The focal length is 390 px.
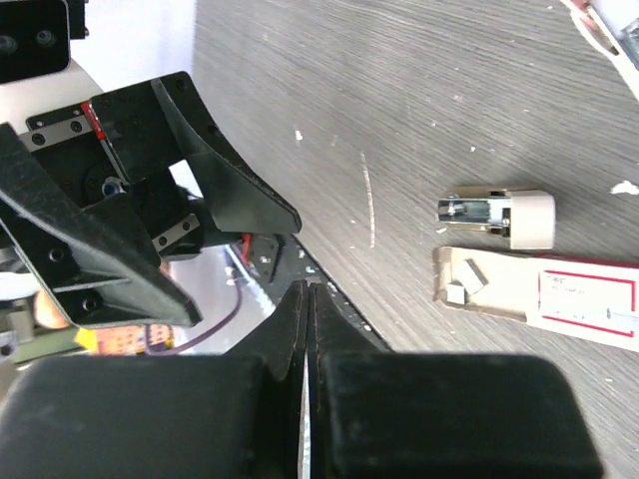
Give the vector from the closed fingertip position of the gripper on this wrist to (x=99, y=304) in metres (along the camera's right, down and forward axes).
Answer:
(-0.107, 0.013, 0.048)

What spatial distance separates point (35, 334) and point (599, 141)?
3.243 feet

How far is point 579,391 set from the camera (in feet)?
0.686

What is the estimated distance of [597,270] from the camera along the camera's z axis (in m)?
0.184

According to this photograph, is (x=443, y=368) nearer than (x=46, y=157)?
Yes

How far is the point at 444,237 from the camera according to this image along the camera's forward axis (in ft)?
0.876

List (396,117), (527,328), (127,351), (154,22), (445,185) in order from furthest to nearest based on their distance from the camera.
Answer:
(127,351) > (154,22) > (396,117) > (445,185) > (527,328)

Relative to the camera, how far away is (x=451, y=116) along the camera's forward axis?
249 millimetres

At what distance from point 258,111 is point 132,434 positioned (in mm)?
460

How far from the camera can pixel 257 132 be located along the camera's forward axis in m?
0.464

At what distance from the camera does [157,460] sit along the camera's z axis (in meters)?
0.029

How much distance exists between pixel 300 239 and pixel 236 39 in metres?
0.265

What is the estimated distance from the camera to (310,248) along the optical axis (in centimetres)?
40.7

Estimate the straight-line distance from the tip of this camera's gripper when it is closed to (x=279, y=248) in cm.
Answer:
30.5

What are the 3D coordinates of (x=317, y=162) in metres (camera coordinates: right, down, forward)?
(0.003, -0.078, 0.375)

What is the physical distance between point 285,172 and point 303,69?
10.5cm

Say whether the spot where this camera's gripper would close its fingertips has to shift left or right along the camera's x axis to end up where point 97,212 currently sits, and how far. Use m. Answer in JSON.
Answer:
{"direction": "left", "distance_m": 0.112}

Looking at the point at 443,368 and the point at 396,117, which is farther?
the point at 396,117

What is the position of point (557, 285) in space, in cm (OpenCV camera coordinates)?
(12.5, 2.2, 20.0)

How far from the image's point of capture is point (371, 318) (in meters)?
0.342

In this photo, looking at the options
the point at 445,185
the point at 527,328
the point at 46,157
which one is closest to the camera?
the point at 46,157

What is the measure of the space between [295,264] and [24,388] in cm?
40.2

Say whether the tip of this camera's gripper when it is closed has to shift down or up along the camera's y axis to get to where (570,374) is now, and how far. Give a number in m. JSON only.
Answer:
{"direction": "down", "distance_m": 0.053}

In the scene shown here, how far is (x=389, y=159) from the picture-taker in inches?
11.73

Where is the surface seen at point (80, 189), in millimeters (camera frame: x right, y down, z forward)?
(-126, -30, 210)

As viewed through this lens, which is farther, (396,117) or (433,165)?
(396,117)

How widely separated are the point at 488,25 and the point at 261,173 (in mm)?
301
